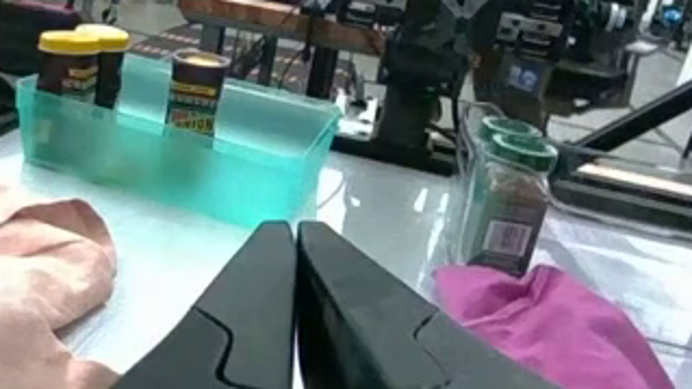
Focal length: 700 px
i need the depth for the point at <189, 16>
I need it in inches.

69.7 inches

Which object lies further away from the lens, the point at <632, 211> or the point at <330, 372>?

the point at <632, 211>

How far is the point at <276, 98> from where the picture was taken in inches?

28.0 inches

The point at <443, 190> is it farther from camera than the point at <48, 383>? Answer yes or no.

yes

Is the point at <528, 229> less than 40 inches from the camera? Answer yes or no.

yes

